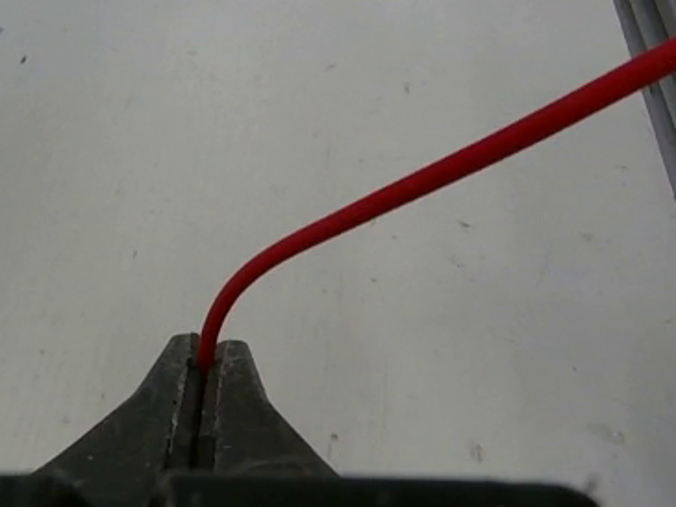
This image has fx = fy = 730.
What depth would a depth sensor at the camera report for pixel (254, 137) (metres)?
0.304m
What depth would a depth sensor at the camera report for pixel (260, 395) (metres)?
0.110m
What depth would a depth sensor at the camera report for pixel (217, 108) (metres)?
0.309m
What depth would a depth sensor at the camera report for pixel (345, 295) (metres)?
0.267m
